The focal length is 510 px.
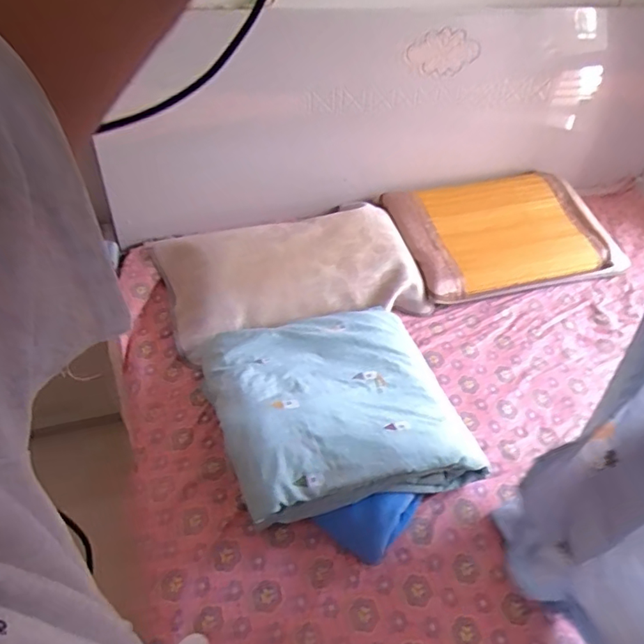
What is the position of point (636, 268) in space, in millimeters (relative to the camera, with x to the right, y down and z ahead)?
(916, -156, 1494)

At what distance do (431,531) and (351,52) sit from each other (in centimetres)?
104.6

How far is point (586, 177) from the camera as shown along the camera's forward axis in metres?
1.850

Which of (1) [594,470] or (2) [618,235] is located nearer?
(1) [594,470]

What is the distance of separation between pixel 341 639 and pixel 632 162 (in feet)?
5.788

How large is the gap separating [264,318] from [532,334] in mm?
687

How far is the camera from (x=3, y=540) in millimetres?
207

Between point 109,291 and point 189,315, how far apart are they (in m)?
1.007

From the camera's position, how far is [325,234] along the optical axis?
4.299 ft

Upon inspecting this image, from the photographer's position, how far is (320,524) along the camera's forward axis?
925mm

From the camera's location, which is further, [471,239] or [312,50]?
[471,239]

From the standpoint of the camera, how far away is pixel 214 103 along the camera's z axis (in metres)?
1.105

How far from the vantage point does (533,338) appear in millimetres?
1316

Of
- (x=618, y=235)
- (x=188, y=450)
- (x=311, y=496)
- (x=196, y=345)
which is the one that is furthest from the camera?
(x=618, y=235)

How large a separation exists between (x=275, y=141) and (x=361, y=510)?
910 mm

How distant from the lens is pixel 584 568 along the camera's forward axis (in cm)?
91.3

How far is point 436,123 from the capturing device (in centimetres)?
147.2

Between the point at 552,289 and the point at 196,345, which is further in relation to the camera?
the point at 552,289

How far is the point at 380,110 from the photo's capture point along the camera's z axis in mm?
1363

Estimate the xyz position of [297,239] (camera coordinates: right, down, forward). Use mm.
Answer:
(-62, -210, 1300)

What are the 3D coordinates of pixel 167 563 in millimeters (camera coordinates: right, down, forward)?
(-275, 428, 908)

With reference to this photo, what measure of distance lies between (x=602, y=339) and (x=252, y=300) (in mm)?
910

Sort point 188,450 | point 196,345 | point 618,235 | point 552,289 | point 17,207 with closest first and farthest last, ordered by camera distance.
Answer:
point 17,207 < point 188,450 < point 196,345 < point 552,289 < point 618,235
